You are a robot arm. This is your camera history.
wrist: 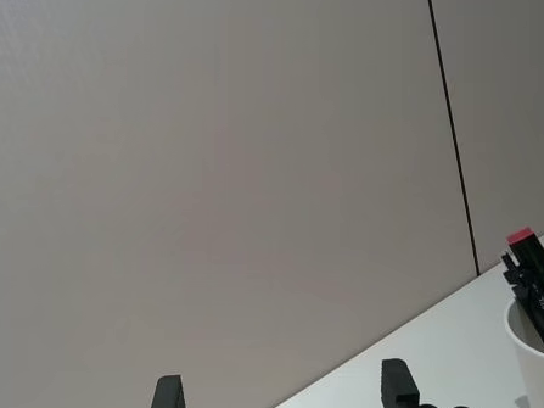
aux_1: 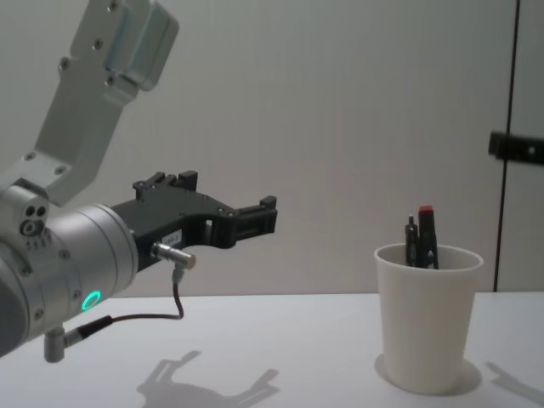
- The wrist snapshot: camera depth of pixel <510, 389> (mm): 360
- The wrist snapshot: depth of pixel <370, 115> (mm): 440
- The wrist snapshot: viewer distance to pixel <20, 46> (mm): 304
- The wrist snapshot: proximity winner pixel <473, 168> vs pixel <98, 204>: pixel <98, 204>
